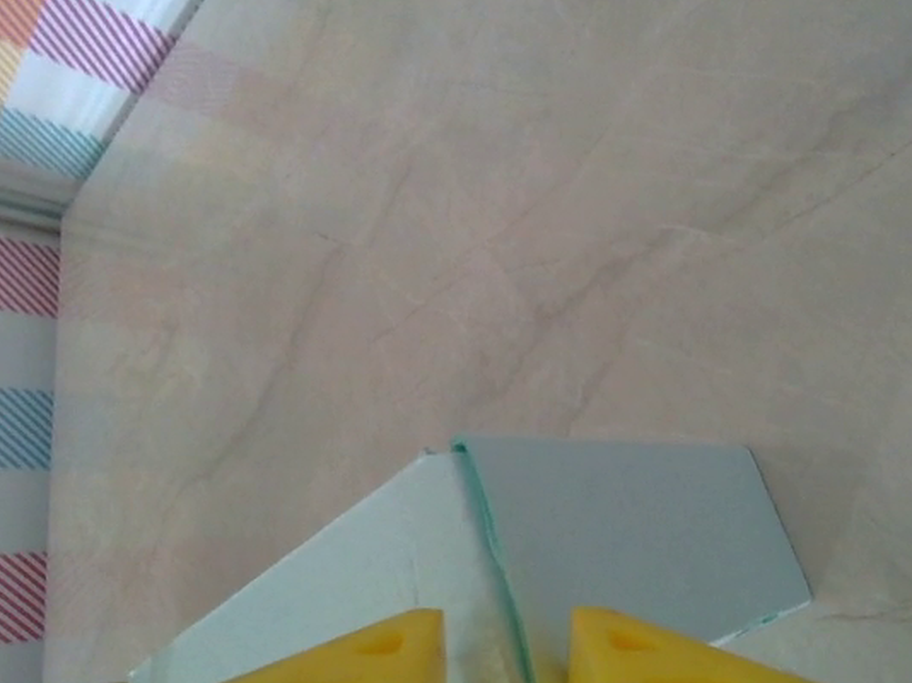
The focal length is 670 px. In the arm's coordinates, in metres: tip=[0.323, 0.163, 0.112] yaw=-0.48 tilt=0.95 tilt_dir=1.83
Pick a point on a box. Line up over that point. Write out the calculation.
Box: at (639, 525)
Going straight down, the gripper lands at: (519, 640)
Error right in the picture ≈ -0.003 m
Error up in the picture ≈ 0.015 m
Picture right, in the arm's axes = (cos(yaw), sin(yaw)) = (cos(-0.48), sin(-0.48)) = (0.887, -0.462)
Picture up, in the arm's axes = (-sin(yaw), cos(yaw)) = (0.462, 0.887)
Move = error right * picture right + error up * picture up = -0.003 * (0.887, -0.462) + 0.015 * (0.462, 0.887) = (0.004, 0.015) m
Goal = tip + move = (0.323, 0.163) + (0.004, 0.015) = (0.327, 0.178) m
Distance to move = sqrt(0.004^2 + 0.015^2) = 0.016 m
Lined up before moving (within 0.02 m)? 0.016 < 0.02, so yes
